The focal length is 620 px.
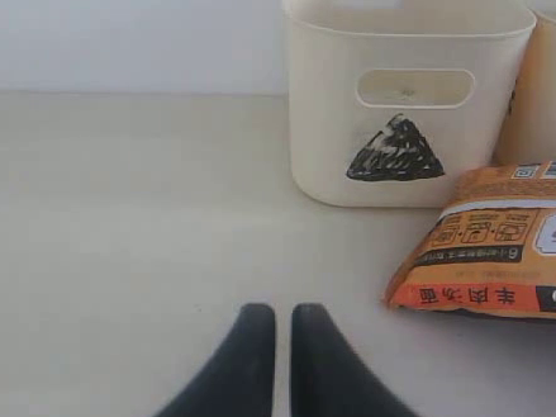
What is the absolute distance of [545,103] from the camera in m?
0.45

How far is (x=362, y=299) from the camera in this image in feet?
1.28

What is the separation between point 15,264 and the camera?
0.42m

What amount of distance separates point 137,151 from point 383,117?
0.768 ft

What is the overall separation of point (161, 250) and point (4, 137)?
0.766 feet

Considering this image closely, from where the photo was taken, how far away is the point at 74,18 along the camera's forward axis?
612 millimetres

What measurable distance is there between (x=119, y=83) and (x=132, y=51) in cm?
3.8

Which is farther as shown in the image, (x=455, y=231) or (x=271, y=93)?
(x=271, y=93)

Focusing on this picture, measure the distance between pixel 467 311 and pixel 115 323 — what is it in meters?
0.20

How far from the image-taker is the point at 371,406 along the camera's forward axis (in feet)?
0.25

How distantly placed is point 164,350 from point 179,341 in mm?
10

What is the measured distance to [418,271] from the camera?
0.36 metres

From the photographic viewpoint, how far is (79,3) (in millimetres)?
603

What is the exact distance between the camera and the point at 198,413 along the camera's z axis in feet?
0.25

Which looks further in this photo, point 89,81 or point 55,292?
point 89,81

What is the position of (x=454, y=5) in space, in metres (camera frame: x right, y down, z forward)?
(0.161, -0.186, 0.570)

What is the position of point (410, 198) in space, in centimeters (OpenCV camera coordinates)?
(10.0, -0.8, 46.5)

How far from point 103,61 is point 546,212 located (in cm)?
46.2

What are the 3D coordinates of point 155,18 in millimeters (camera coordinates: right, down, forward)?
(-121, -187, 616)

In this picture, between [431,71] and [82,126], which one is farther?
[82,126]

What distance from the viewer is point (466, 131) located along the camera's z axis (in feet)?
1.42
